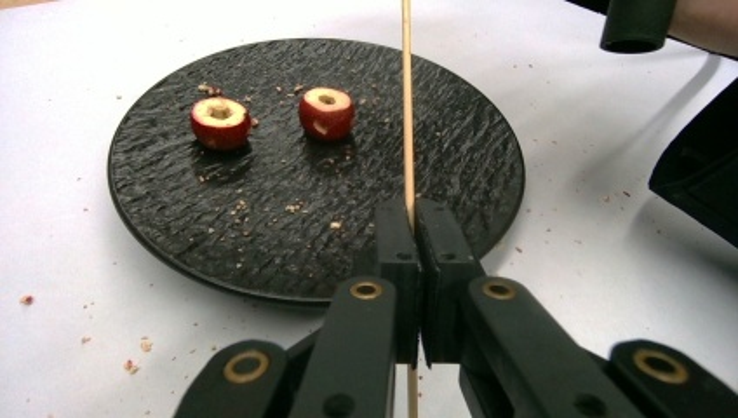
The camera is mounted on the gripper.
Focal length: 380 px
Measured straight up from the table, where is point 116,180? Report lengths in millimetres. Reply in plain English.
Its height is 23 millimeters.
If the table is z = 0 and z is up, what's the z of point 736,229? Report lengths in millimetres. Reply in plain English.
Its height is 31 millimeters.
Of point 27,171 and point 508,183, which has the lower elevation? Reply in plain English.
It's point 27,171.
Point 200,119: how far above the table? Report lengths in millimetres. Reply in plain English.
Its height is 29 millimeters.
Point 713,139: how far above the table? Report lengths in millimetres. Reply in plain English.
Its height is 52 millimeters.
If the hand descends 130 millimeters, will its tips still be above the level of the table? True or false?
False
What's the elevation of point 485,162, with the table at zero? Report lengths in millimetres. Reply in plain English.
Its height is 17 millimeters.
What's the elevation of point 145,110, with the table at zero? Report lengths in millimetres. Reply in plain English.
Its height is 22 millimeters.
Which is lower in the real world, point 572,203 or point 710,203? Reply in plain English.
It's point 572,203.
